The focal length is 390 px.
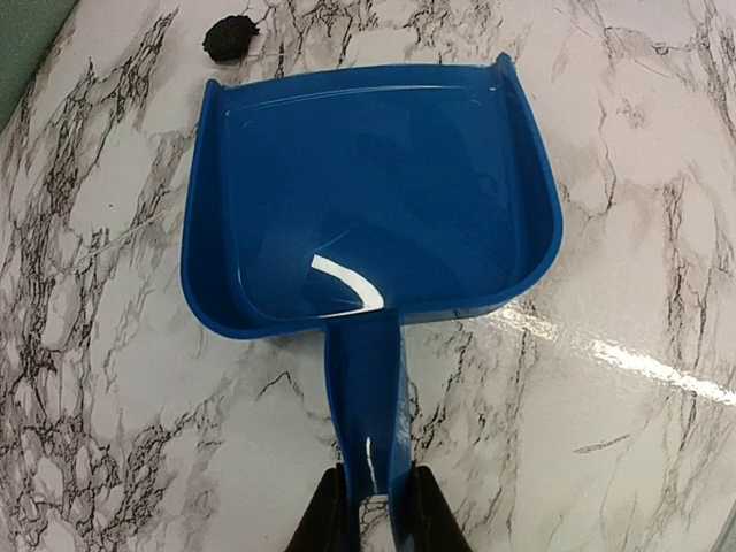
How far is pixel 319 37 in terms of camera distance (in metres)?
0.148

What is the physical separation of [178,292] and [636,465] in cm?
21.1

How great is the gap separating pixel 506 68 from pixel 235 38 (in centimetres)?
11.8

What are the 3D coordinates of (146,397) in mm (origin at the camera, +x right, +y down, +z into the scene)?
(-96, 48, 140)

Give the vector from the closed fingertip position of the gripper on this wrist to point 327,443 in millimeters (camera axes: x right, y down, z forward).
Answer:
(-19, 7, 45)

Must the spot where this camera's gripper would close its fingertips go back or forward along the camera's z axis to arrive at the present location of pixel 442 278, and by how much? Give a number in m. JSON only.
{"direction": "forward", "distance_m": 0.035}

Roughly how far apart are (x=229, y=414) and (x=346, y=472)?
0.074 metres

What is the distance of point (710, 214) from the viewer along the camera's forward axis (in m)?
0.140

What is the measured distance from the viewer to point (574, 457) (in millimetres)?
135

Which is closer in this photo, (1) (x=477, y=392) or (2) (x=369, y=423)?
(2) (x=369, y=423)

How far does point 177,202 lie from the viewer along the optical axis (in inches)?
5.69

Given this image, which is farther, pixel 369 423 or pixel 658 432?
pixel 658 432

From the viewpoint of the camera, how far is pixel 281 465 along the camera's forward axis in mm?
137

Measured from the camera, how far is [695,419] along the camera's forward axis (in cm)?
13.5

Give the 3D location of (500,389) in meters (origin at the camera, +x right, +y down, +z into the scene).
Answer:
(0.047, 0.040, 0.138)

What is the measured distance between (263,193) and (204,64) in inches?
3.16

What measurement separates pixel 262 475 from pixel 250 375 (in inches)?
1.63

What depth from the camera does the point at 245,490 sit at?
13.7 cm

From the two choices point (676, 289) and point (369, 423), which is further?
point (676, 289)

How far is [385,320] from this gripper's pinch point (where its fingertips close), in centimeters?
4.4

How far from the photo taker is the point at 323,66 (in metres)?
0.147

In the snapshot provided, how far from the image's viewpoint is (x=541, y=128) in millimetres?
144

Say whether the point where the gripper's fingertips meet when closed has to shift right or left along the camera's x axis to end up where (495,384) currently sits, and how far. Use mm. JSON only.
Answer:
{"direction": "right", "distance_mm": 44}

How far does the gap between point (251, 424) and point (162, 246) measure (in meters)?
0.080

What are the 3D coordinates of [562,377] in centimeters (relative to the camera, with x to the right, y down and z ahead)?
(7.4, 3.7, 13.8)
